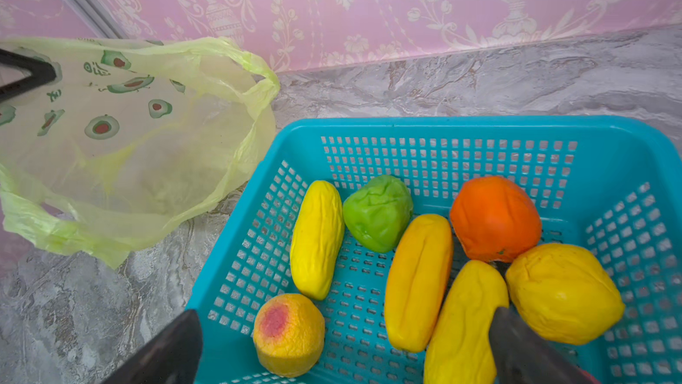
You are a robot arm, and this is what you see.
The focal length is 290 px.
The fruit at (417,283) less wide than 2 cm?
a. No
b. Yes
a
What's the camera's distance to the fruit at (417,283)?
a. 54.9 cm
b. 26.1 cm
b
